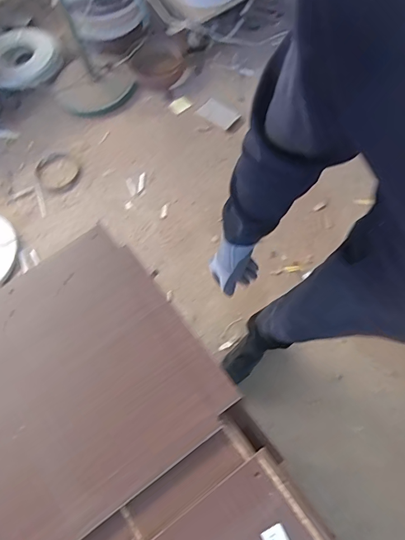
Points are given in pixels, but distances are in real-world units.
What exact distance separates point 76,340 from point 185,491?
44.2 centimetres

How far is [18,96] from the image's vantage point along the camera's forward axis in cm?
196.8

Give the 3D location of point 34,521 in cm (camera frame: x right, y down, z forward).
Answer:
(-35.5, 53.2, 85.0)

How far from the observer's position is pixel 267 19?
7.233ft

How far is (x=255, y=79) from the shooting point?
202.1 cm

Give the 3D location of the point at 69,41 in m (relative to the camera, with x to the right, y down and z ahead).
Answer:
(-0.723, -1.242, 2.182)

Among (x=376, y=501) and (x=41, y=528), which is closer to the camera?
(x=41, y=528)

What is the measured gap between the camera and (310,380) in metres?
1.32

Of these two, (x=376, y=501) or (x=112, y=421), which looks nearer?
(x=112, y=421)

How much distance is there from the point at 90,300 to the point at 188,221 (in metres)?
0.69

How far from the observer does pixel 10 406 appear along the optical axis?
0.97 meters

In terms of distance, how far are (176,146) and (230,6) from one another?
0.91 m

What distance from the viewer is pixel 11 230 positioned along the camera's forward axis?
64.70 inches

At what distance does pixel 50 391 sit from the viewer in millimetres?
984

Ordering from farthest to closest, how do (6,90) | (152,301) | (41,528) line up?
(6,90) > (152,301) > (41,528)

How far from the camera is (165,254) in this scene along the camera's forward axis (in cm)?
159.6

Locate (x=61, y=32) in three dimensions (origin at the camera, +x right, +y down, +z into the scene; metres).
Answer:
(-0.783, -1.316, 2.229)

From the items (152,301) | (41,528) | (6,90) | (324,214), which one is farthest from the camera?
(6,90)

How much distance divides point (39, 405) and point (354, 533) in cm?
95.9

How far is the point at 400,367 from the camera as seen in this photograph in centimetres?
130.4

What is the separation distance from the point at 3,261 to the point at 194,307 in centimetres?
77.8

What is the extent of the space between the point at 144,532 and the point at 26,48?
235.4cm

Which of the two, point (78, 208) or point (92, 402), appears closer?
point (92, 402)
